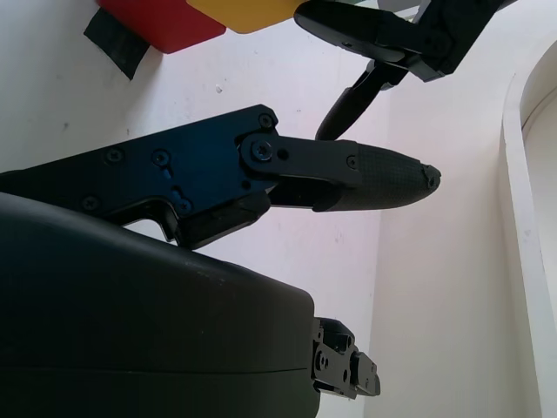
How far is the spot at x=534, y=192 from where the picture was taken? Approximately 65.0 centimeters.
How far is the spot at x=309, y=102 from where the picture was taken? Approximately 36.1 centimeters.
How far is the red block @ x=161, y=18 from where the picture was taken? Approximately 16.4 centimeters.
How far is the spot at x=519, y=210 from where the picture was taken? Approximately 52.4 centimeters.
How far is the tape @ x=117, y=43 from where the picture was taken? Approximately 16.6 centimeters.
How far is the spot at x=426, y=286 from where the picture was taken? Approximately 62.5 centimeters.
